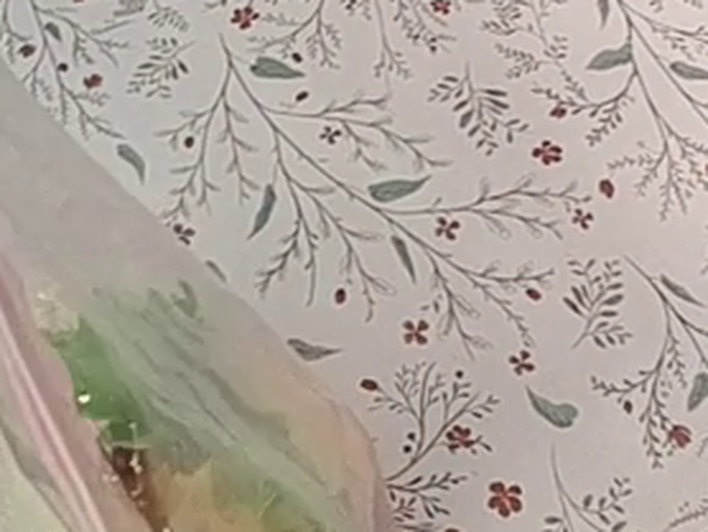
<question>How far are the spot at pixel (523, 446) and the spot at pixel (513, 217) from each other? (in centimetres)</question>
<answer>12.6 cm</answer>
<question>The spot at pixel (184, 243) is how far from the camera? (in centimetres)</question>
<answer>44.6 cm</answer>
<question>In the actual world, the spot at pixel (332, 360) is how far from the spot at pixel (492, 304)? (in centimetres)</question>
<answer>8.6 cm</answer>
